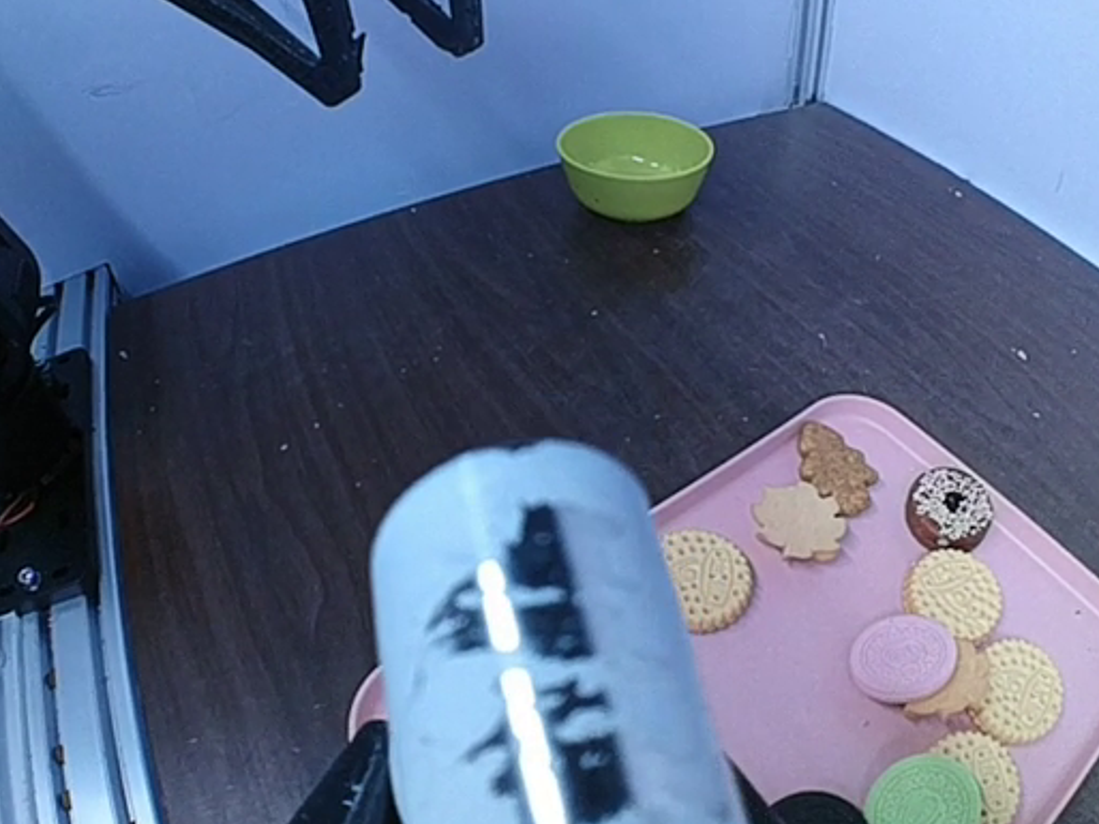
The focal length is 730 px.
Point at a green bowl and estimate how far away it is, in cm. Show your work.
Pixel: (645, 185)
Edge pixels: (564, 168), (708, 168)
Span in pixels = 708 − 564 = 144 px
Real span ≈ 9.8 cm
Distance = focal length × real span / span in pixels = 730 × 9.8 / 144 = 49.7 cm
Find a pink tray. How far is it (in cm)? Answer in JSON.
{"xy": [793, 720], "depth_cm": 24.5}
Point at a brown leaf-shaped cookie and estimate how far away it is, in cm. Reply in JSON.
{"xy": [840, 474], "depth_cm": 32.2}
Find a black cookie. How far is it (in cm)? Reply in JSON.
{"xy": [825, 822], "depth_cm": 20.6}
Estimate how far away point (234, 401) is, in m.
0.40
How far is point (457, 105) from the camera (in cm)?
58.3
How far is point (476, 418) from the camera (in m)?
0.38
